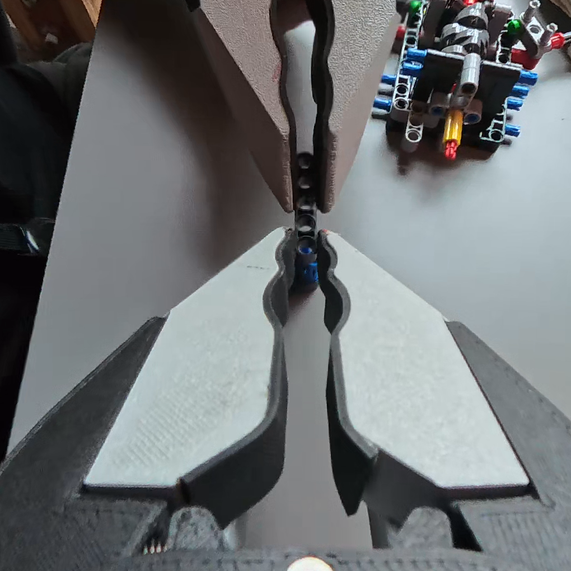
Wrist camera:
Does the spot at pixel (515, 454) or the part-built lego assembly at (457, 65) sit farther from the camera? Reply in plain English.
Of the spot at pixel (515, 454) and the part-built lego assembly at (457, 65), the one sitting further away is the part-built lego assembly at (457, 65).
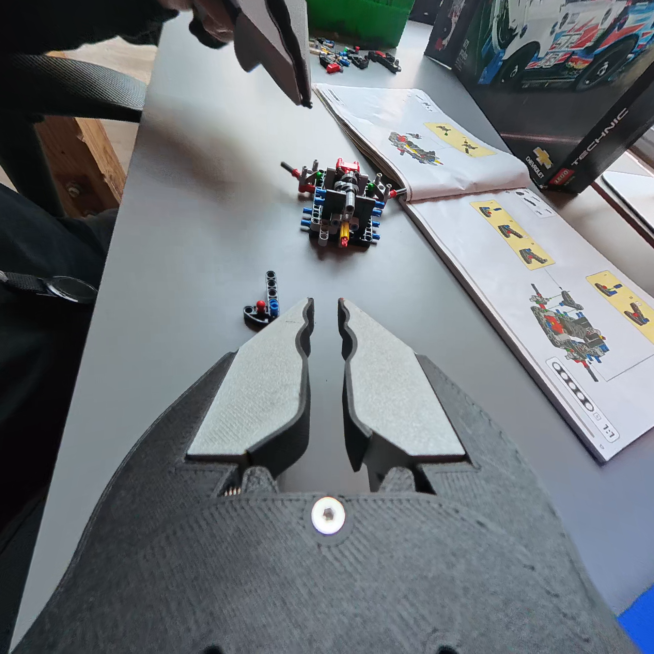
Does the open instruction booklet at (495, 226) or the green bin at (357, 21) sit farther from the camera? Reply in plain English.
Of the open instruction booklet at (495, 226) and the green bin at (357, 21), the one sitting further away is the green bin.
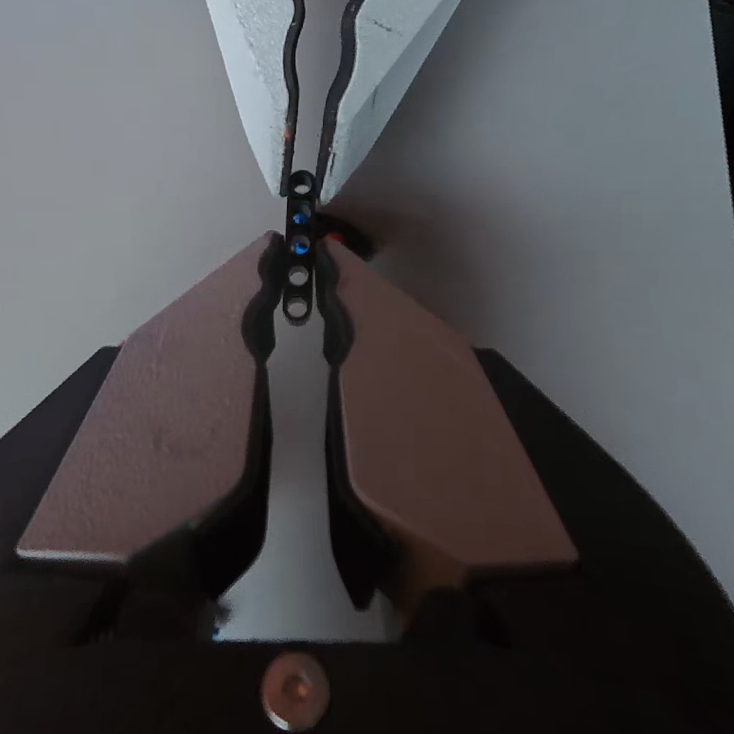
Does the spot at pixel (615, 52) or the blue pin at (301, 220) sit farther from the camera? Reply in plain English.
Of the spot at pixel (615, 52) and the blue pin at (301, 220), the one sitting further away is the spot at pixel (615, 52).
